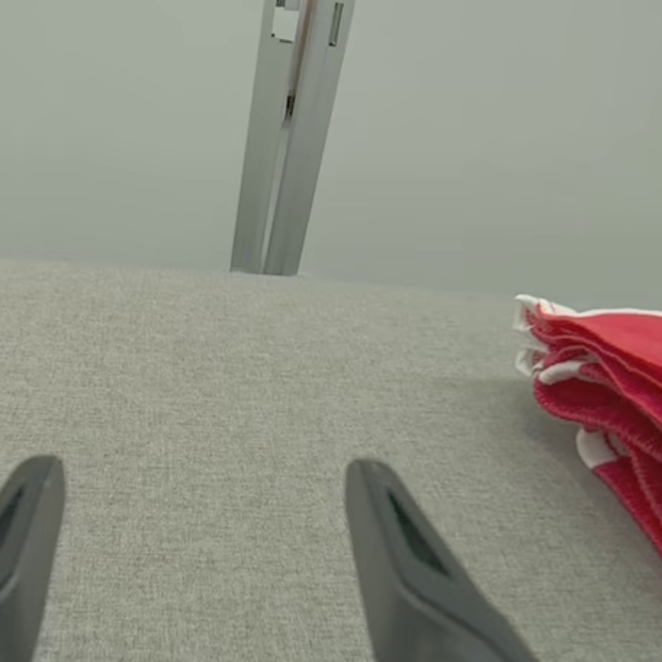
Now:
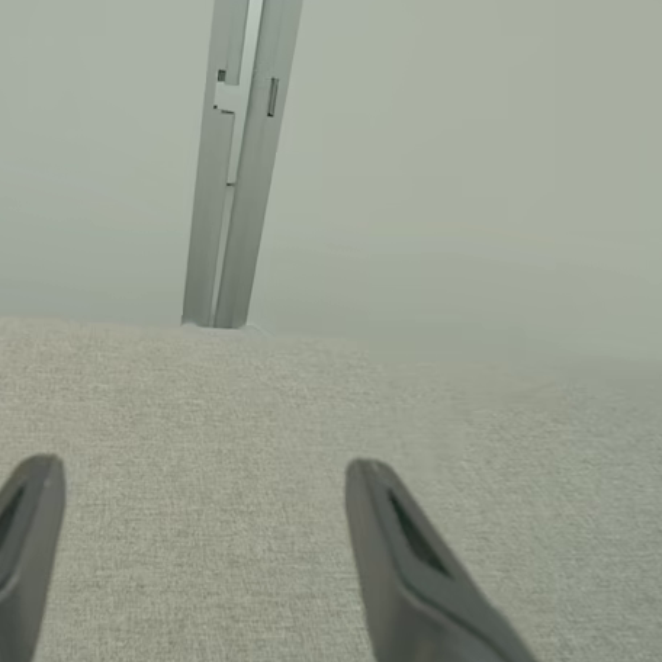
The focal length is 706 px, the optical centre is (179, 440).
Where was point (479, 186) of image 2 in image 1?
[557, 125]
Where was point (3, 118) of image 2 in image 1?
[46, 47]
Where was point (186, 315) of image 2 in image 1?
[235, 261]
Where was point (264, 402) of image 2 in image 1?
[336, 357]
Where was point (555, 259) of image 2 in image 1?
[634, 206]
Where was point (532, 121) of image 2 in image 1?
[620, 52]
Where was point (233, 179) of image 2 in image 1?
[290, 115]
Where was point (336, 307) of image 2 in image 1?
[394, 255]
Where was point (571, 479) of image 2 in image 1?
out of view
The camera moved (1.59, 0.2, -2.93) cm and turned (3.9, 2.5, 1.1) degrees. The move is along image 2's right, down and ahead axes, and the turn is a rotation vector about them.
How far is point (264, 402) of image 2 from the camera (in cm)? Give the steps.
In image 1: (336, 357)
Lens distortion: small
Without the rotation = (336, 357) rotated by (-3.9, -2.5, -1.1) degrees = (302, 403)
Shift in x = 302 − 264 = 38 px
Pixels from centre = 302 − 179 = 123 px
Depth = (focal length × move right − pixels from centre × move ahead) ÷ shift = (706 × 1.59 − 123 × (-2.93)) ÷ 38 = (1122.54 − (-360.39)) ÷ 38 = 1482.93 ÷ 38 = 39.0 cm
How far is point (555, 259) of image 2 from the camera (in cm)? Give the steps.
In image 1: (634, 206)
Lens distortion: too large to triangulate
Depth ≈ 81.7 cm
